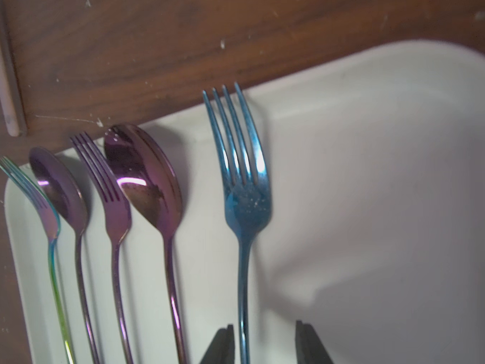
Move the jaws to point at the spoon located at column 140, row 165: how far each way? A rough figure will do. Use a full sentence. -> The gripper is lined up with the spoon located at column 140, row 165 once it moves 5 centimetres left and 5 centimetres up.
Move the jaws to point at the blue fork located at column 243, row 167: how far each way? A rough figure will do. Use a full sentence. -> The gripper is lined up with the blue fork located at column 243, row 167 once it moves 1 centimetre left and 5 centimetres up.
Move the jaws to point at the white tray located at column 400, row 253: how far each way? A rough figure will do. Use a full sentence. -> The gripper is lined up with the white tray once it moves 5 centimetres right and 3 centimetres up.
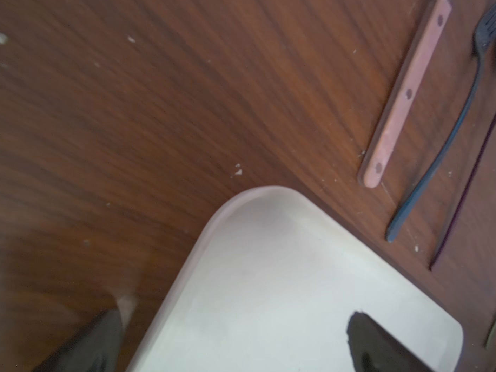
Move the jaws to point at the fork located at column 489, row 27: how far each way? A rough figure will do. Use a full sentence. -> The gripper is lined up with the fork located at column 489, row 27 once it moves 22 centimetres right and 11 centimetres up.
